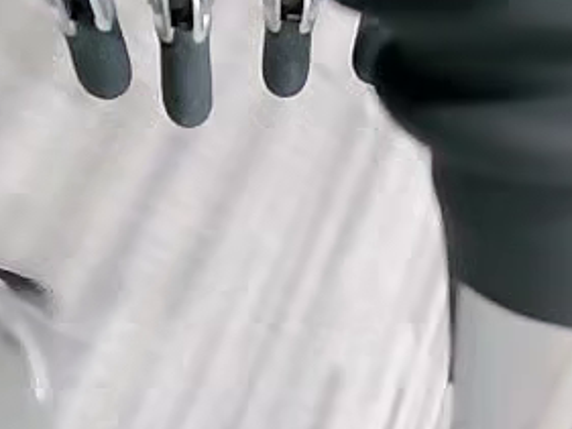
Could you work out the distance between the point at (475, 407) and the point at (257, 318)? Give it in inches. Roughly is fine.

25 in

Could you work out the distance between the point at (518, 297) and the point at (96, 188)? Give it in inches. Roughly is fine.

23 in

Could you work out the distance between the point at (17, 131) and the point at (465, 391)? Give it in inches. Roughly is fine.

22 in

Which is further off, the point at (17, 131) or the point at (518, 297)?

the point at (17, 131)

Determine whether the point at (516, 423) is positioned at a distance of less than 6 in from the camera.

yes

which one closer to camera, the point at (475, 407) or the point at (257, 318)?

the point at (475, 407)

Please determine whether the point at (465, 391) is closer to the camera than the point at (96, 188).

yes

